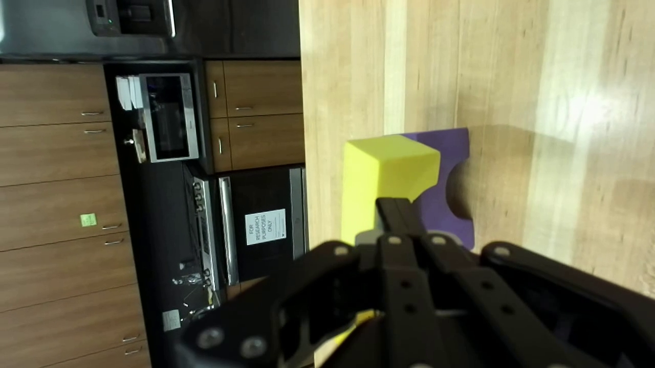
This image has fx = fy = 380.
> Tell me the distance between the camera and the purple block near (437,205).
0.218 meters
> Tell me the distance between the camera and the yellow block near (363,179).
0.193 meters
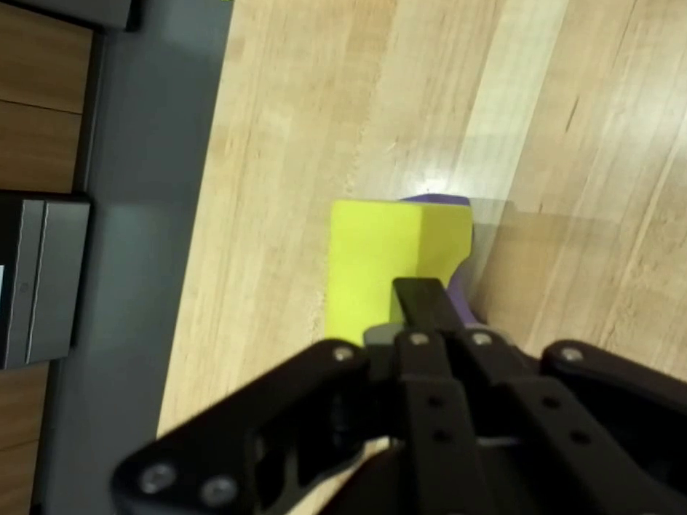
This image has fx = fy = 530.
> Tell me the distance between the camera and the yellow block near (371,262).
0.177 meters
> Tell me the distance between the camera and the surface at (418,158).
0.258 meters
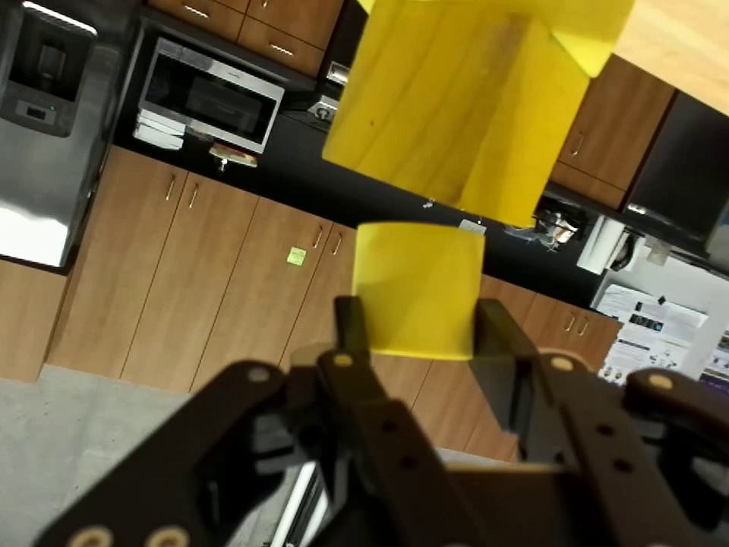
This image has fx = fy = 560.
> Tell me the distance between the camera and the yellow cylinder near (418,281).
0.156 meters
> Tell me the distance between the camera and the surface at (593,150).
2.797 meters
